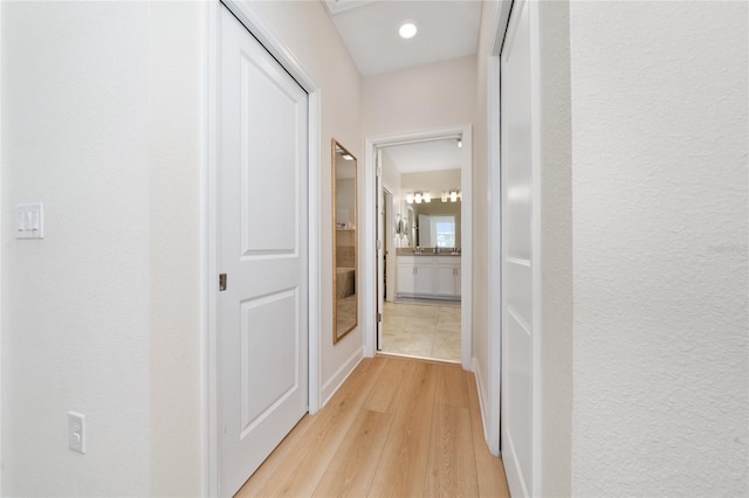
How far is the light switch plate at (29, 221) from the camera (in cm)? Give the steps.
Opposite edges: (29, 203), (29, 239)
Physical span: about 12.0 cm
Apparent span = 239 - 203 = 36 px
Focal length: about 270 px
Depth = focal length * physical span / apparent span = 270 * 12.0 / 36 = 90.0 cm
